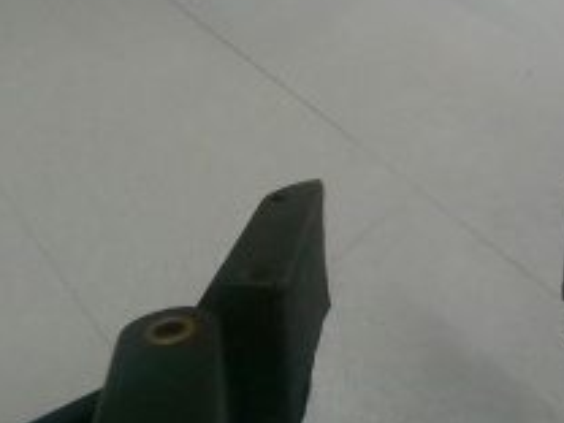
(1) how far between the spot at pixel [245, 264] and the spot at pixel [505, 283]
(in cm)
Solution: approx. 9.8 cm
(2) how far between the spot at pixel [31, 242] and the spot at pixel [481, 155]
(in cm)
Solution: approx. 14.1 cm
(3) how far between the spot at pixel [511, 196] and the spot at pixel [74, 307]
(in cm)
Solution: approx. 12.9 cm
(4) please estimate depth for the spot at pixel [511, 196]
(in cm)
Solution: approx. 16.5 cm
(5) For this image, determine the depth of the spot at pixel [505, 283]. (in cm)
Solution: approx. 15.1 cm
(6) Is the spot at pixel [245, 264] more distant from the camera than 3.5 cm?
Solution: yes
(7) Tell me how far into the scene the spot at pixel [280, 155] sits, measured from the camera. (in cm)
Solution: approx. 19.4 cm
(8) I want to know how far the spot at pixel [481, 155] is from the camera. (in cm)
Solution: approx. 17.6 cm
